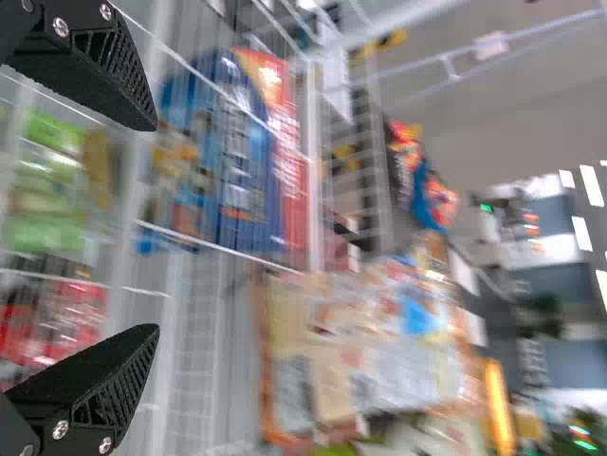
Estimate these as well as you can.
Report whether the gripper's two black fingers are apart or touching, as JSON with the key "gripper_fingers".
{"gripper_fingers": "apart"}
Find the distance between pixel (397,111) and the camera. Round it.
186 cm
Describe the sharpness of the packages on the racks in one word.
Blurry
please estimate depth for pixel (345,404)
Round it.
31 cm
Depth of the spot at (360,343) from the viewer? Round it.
32 cm
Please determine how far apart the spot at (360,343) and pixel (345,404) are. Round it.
5 cm
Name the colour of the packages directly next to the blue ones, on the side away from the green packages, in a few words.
Red and orange
